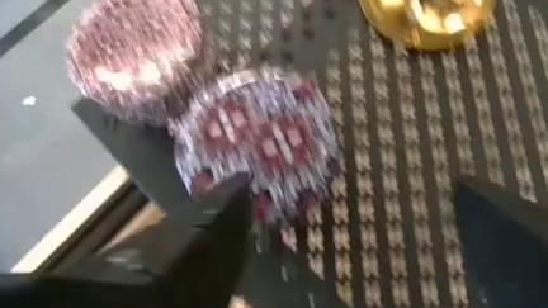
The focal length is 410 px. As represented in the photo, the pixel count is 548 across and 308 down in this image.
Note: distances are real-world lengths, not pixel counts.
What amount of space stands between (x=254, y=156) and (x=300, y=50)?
0.08m

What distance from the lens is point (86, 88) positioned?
0.598ft

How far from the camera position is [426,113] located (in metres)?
0.18

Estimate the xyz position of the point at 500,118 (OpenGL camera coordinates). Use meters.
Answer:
(0.103, 0.016, -0.176)

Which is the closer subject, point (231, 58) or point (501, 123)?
point (501, 123)

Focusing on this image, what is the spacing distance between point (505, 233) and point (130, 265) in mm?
69

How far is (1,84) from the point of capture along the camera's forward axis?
1373 mm

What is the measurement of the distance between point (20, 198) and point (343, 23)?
128.9 cm

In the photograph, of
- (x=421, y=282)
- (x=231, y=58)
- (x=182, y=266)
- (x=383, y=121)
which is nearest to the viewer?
(x=182, y=266)

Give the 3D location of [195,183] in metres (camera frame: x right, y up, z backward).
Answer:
(-0.028, -0.010, -0.156)

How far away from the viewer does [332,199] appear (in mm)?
181

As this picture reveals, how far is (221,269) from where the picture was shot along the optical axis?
0.09m

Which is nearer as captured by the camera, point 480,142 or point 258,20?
point 480,142

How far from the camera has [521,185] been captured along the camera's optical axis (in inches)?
6.53

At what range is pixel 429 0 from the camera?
0.626ft

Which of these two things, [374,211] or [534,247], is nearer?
[534,247]

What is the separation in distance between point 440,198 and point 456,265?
0.03 meters

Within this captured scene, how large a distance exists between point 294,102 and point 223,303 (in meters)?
0.08

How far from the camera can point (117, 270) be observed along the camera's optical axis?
6.3cm

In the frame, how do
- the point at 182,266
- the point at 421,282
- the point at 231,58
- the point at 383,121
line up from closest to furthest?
1. the point at 182,266
2. the point at 421,282
3. the point at 383,121
4. the point at 231,58

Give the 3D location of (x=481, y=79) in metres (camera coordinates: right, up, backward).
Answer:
(0.098, 0.035, -0.183)

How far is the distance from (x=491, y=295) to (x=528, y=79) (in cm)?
13.4

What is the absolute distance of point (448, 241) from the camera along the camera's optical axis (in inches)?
6.54
